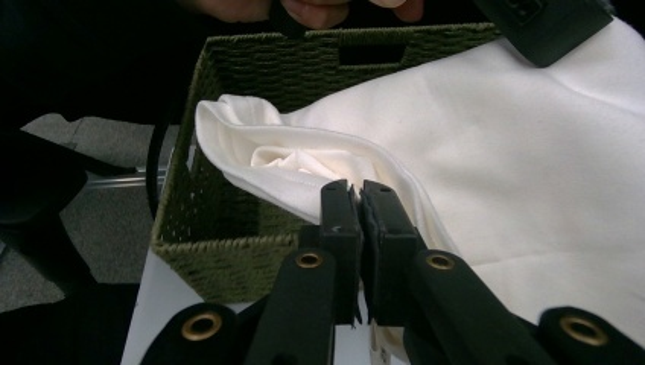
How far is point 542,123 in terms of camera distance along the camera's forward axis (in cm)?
13.0

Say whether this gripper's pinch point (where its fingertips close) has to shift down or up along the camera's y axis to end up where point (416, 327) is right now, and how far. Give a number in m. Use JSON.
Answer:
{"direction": "down", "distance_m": 0.022}

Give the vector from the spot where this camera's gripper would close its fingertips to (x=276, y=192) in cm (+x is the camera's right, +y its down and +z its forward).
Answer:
(-2.5, -0.5, 0.6)

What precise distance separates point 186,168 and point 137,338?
0.526ft

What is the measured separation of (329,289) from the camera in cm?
6.2

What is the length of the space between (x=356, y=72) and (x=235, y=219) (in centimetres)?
23.1

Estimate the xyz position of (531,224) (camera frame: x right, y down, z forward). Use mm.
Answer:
(86, 17, 134)

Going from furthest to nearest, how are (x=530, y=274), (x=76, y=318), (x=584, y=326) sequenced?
(x=76, y=318) > (x=530, y=274) > (x=584, y=326)

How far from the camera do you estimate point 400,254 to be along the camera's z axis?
74 millimetres

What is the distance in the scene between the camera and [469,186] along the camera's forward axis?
0.145 m

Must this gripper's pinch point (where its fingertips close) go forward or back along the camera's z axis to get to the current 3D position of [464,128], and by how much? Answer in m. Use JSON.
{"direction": "forward", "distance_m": 0.037}

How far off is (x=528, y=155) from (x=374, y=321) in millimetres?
101

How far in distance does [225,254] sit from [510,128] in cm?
18.2

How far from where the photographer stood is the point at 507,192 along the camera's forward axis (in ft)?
0.457

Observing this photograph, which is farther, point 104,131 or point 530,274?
point 104,131

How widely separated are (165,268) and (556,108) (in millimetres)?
341

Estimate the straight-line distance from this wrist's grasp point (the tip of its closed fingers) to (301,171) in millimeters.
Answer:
31

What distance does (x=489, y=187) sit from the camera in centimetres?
14.2

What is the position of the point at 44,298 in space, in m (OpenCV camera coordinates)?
(-0.807, 0.337, 0.958)

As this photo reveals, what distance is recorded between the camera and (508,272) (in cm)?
12.7

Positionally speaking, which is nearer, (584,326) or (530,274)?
(584,326)

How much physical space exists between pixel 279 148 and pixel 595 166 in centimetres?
12.0

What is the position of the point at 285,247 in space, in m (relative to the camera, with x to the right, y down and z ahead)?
(-0.024, 0.043, 0.222)

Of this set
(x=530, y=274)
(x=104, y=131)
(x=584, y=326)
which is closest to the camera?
(x=584, y=326)

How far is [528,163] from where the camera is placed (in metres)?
0.135

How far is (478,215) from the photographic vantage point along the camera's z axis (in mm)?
141

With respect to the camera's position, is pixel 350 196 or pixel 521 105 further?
pixel 521 105
